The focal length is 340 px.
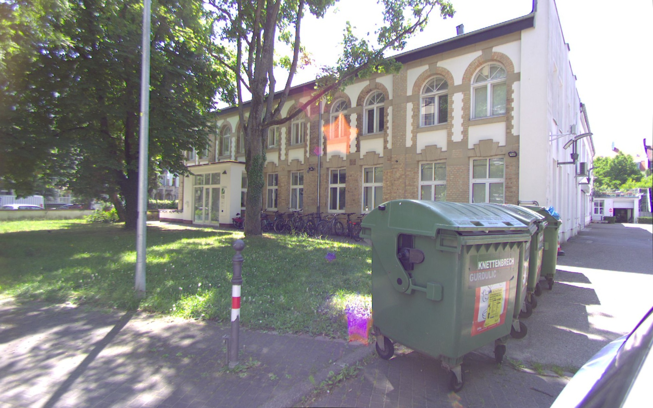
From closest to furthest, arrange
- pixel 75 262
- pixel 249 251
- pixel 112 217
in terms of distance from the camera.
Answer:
1. pixel 75 262
2. pixel 249 251
3. pixel 112 217

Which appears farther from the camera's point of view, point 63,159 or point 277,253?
point 63,159

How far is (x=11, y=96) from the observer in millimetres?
12103

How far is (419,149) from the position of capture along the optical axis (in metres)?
14.2

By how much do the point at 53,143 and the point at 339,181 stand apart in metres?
11.8

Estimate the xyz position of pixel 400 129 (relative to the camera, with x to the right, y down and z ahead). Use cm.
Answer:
(339, -297, 1466)

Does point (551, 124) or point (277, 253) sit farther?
point (551, 124)

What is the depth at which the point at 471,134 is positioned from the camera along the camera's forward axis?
42.3ft

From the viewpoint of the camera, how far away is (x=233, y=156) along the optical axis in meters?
22.8

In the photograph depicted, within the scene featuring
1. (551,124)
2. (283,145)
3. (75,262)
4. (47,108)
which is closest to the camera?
(75,262)

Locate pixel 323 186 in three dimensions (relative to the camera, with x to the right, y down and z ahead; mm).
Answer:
(66, -705, 17550)

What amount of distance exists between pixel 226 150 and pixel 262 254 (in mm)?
17936

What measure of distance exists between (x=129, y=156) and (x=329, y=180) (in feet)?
31.3

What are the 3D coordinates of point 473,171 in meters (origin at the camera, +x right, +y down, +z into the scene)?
(5.82, -1.07, 12.97)

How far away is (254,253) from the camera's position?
816 centimetres

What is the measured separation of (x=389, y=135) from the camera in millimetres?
15115

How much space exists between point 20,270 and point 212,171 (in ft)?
50.3

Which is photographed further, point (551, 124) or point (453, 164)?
point (453, 164)

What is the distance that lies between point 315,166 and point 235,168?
506cm

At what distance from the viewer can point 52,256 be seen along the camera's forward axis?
7816mm

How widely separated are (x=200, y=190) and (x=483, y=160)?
1830cm

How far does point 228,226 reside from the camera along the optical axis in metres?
19.5

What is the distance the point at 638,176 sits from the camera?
239 feet
